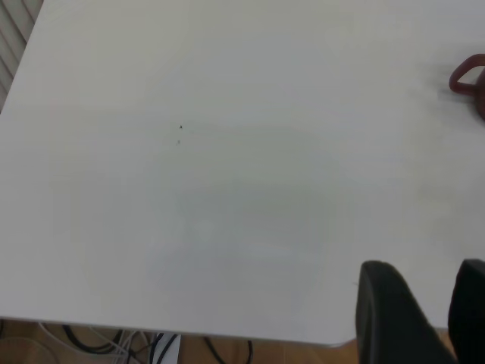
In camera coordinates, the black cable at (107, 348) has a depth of 1.354 metres.
